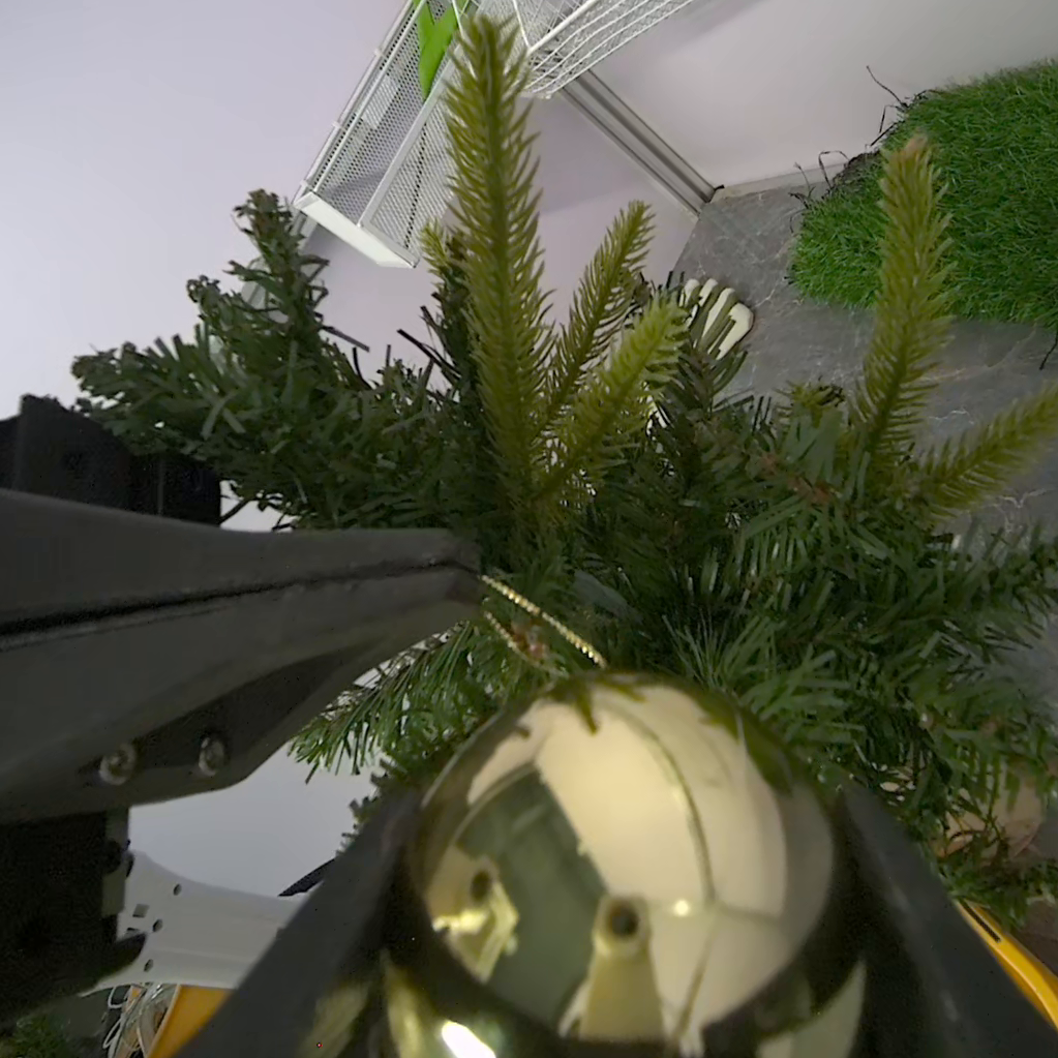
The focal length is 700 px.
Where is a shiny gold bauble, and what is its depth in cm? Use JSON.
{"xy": [629, 933], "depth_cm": 6.6}
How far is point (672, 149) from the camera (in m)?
0.826
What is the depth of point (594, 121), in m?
0.830
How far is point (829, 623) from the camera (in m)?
0.172
